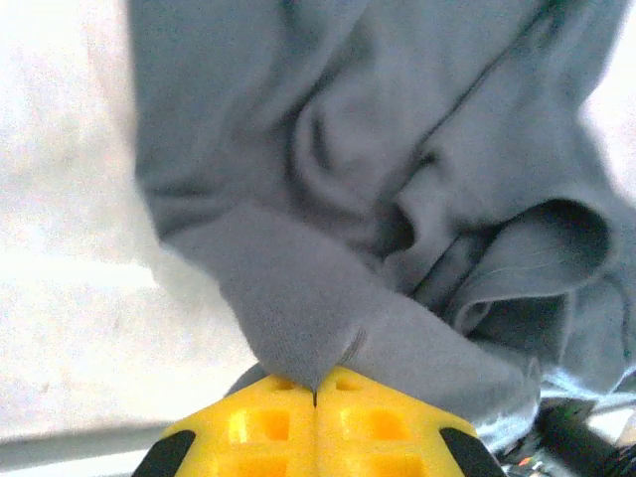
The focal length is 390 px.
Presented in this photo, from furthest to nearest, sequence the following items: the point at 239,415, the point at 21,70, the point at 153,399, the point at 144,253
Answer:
1. the point at 153,399
2. the point at 144,253
3. the point at 21,70
4. the point at 239,415

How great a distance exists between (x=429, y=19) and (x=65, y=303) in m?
0.21

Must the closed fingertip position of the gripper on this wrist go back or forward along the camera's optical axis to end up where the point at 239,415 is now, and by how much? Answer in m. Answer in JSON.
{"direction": "back", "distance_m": 0.023}

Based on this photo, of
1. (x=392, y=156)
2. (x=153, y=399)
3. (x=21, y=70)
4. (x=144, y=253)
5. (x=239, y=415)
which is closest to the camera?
(x=239, y=415)

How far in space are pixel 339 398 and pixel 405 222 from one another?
0.16 m

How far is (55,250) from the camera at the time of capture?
0.463ft

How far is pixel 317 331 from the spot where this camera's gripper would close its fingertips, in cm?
1.3

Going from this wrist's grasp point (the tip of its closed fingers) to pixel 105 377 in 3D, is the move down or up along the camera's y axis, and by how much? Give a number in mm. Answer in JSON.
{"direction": "down", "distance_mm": 24}

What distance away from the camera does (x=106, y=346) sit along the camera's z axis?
0.16 meters

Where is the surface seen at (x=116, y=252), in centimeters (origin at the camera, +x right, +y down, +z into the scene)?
(-7.7, 0.5, 15.2)

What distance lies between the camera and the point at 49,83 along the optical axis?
0.409 ft

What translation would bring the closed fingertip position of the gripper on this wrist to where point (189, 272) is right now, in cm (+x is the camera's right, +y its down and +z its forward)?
(-5.4, -2.1, 7.7)

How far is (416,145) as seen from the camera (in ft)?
0.69

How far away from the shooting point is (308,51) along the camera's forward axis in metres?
0.16

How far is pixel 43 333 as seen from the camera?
0.486 feet

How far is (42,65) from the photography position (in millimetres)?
122

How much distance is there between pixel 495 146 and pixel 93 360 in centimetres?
23.5

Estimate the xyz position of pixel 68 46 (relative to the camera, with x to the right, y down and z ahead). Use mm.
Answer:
(-78, -62, 124)

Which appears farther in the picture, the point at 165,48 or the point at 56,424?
the point at 56,424

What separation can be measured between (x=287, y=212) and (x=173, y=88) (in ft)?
0.23

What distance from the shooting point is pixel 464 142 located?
0.22 metres

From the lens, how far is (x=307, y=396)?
0.07 m

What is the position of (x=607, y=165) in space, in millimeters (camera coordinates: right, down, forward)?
(233, -59, 305)

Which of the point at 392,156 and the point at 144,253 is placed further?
the point at 392,156

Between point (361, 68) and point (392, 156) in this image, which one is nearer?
point (361, 68)

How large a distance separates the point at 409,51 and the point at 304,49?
0.194 feet

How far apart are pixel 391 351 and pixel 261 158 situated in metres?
0.10
